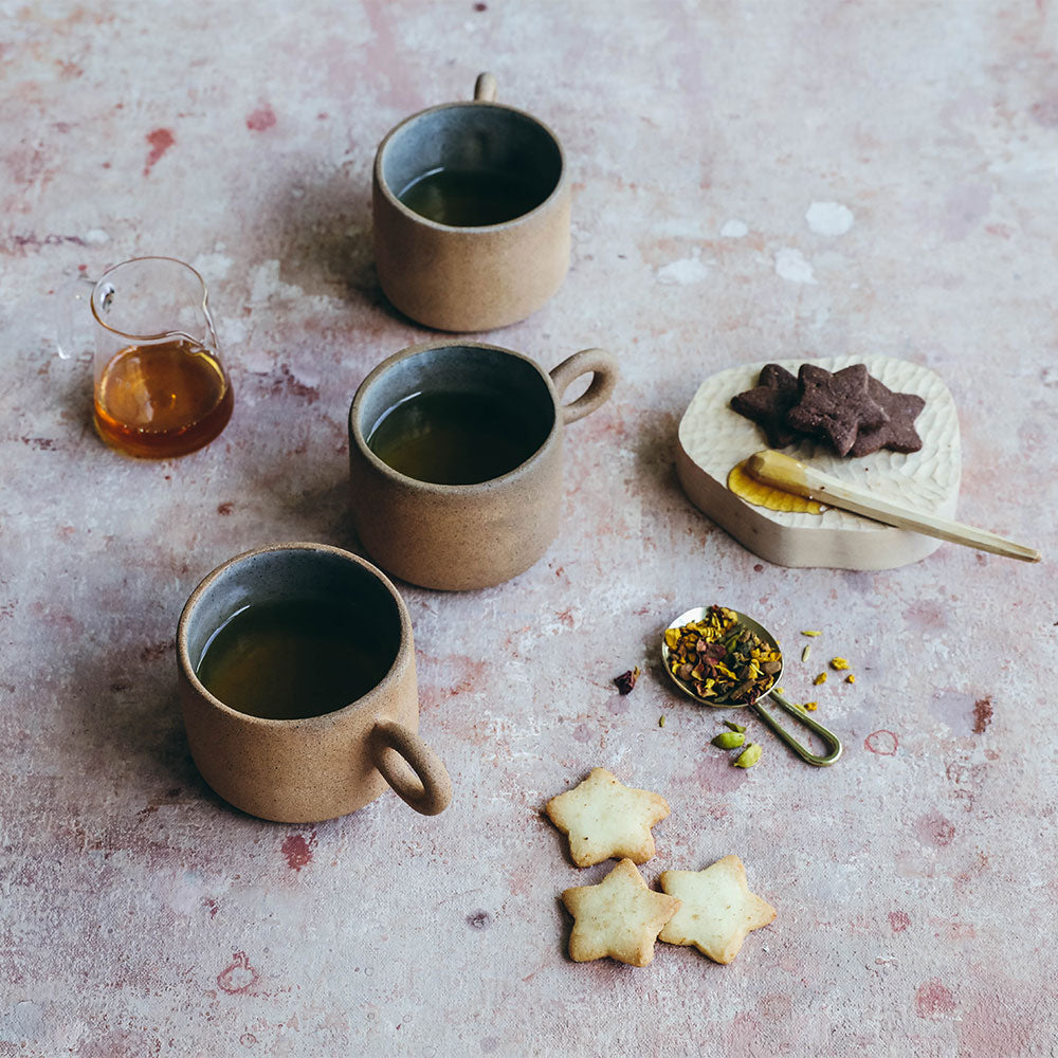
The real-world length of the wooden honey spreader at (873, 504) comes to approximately 12.4 centimeters.
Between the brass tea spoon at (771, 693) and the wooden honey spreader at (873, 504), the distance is 8.9 centimeters.
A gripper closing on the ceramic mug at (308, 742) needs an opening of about 8.7 centimeters.
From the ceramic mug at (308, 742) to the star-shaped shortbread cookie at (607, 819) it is 11.9 centimeters.
